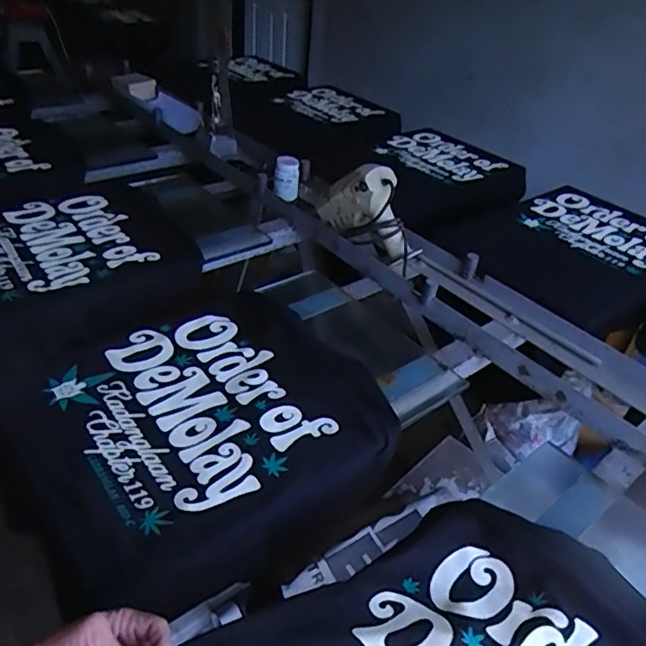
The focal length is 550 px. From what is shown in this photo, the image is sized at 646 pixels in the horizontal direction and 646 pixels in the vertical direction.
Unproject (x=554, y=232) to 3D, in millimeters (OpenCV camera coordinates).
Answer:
(605, -237, 1451)

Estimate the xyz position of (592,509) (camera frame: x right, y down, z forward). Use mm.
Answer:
(361, 250, 745)

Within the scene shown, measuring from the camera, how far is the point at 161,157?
1.779 m

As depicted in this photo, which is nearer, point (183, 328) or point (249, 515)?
point (249, 515)

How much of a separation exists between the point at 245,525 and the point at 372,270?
0.689m

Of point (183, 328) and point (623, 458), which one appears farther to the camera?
point (183, 328)

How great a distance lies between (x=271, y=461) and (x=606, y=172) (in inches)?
89.39

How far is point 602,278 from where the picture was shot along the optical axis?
4.158 ft

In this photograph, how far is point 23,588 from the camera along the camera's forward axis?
1.542 m

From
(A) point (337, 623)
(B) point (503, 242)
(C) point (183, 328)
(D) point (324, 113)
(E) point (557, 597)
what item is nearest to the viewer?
(A) point (337, 623)

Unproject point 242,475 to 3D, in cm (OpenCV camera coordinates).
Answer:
(-10.5, 19.9, 72.1)

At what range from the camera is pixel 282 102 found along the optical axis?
2306mm

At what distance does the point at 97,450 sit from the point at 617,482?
28.56 inches

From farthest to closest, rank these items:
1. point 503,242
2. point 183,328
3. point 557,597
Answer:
point 503,242
point 183,328
point 557,597

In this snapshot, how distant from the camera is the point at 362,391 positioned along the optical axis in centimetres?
86.6

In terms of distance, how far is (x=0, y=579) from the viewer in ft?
5.054

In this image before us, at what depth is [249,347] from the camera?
0.927 m

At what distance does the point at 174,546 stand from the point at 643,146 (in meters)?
2.462

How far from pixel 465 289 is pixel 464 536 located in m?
0.622

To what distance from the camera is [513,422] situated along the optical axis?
1688 millimetres

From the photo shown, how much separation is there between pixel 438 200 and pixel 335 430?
985mm

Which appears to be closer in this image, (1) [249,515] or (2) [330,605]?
(2) [330,605]

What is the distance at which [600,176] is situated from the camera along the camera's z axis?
7.941 feet
